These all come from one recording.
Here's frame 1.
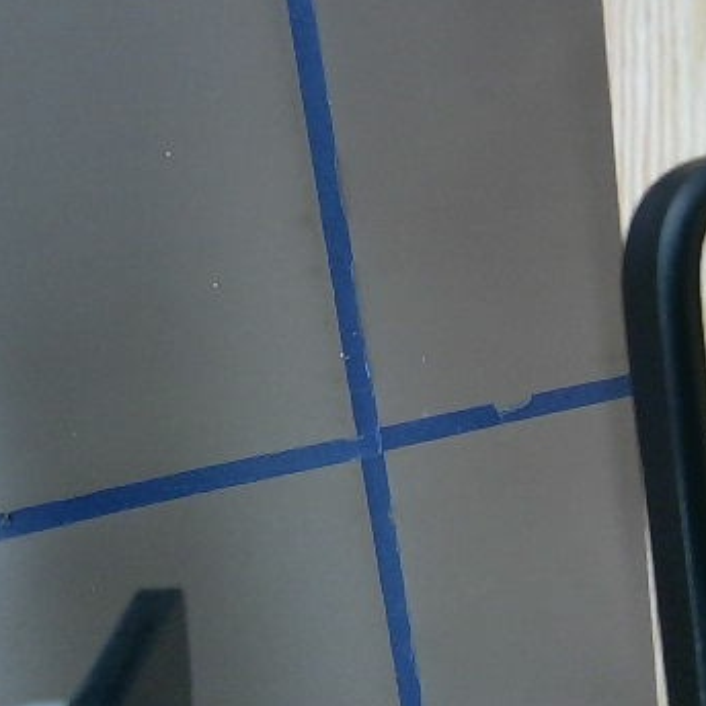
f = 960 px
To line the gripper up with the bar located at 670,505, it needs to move 2.8 cm to the right.
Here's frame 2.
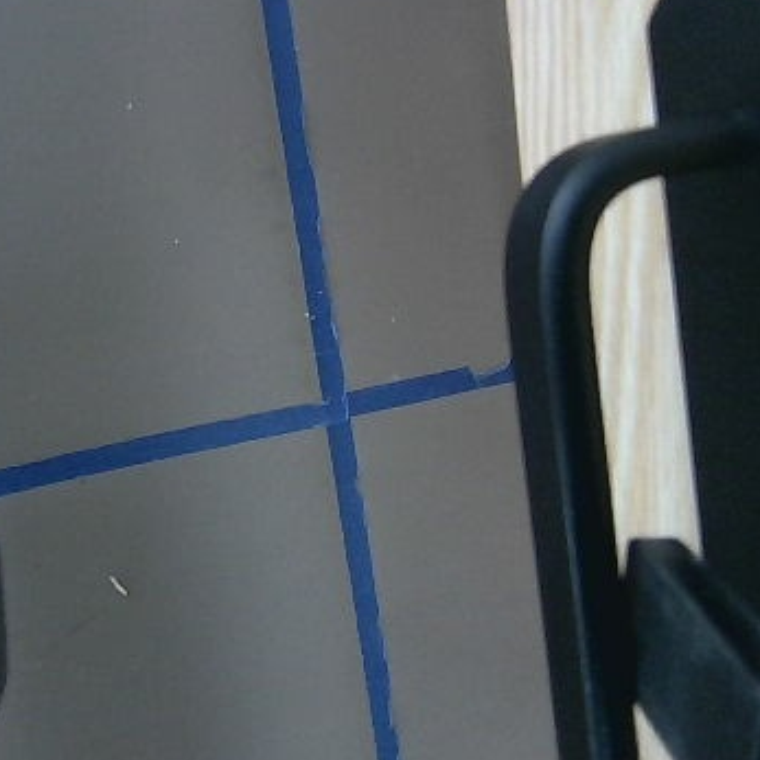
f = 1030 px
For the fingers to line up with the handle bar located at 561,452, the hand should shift 3.2 cm to the right.
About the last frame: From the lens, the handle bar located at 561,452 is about 13.6 cm away.
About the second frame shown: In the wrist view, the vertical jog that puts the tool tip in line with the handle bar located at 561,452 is 2.5 cm up.
